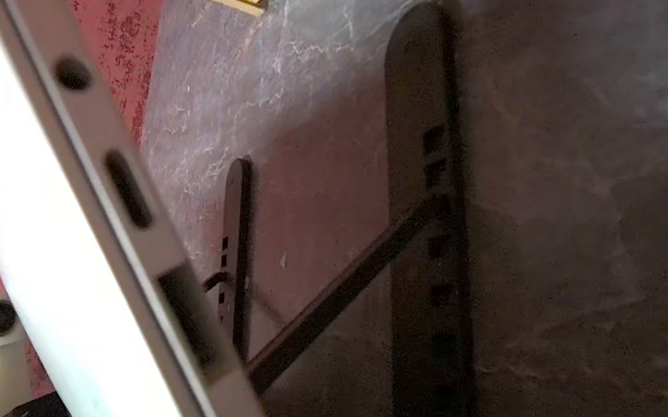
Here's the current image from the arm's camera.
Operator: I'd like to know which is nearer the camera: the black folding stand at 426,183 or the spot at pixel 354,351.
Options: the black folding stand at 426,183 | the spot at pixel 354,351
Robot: the black folding stand at 426,183
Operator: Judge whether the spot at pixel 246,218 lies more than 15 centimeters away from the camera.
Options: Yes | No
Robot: Yes
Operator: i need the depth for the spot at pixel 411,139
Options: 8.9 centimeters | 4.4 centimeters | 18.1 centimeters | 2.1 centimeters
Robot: 18.1 centimeters
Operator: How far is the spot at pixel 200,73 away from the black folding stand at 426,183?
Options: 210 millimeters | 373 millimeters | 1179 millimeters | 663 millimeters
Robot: 373 millimeters
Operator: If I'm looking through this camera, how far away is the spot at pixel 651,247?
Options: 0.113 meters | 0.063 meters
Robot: 0.113 meters
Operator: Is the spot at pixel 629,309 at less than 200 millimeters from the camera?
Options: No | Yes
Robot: Yes
